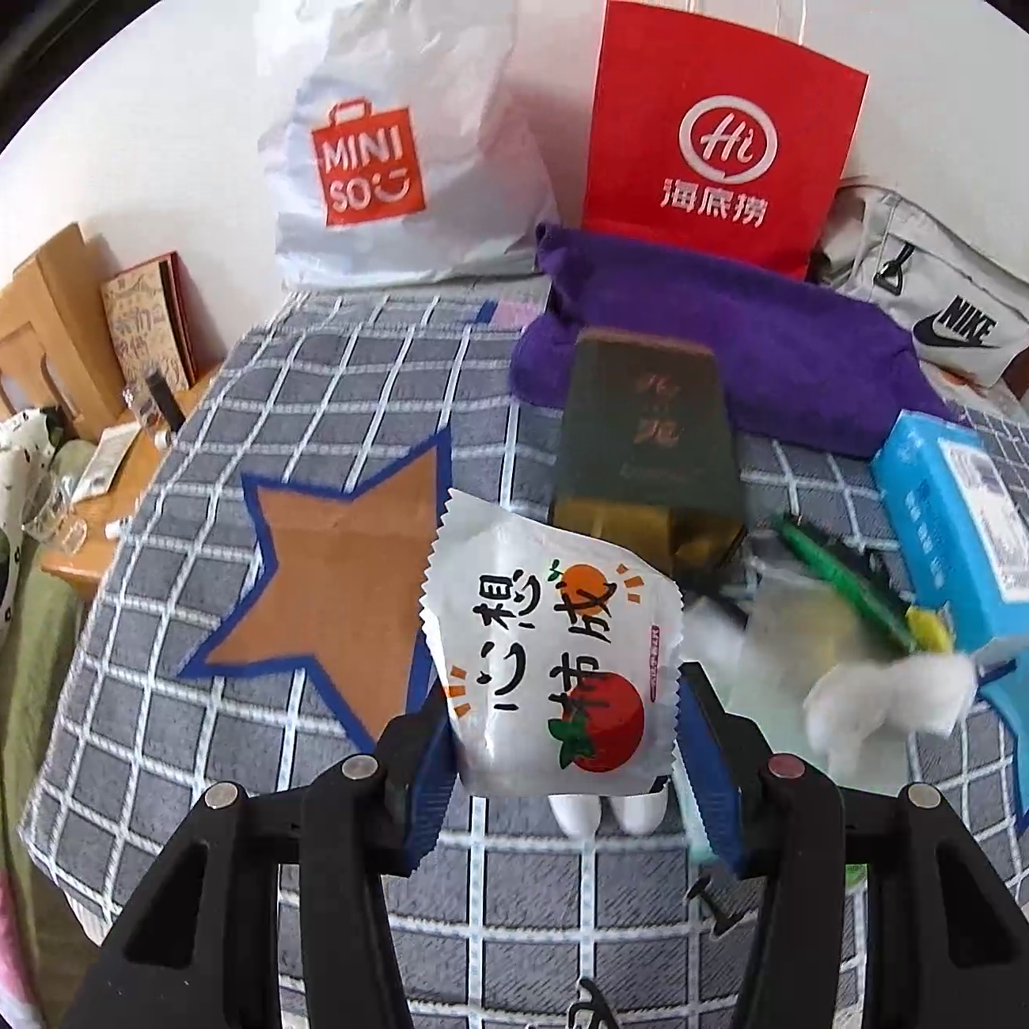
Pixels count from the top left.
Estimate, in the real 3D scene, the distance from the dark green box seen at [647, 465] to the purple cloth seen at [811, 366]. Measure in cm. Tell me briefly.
Looks like 26.4 centimeters.
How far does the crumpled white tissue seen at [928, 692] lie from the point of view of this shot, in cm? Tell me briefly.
Close to 14.0 centimeters.
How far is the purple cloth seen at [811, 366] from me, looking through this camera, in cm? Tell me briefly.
The purple cloth seen at [811, 366] sits about 35.1 centimeters away.
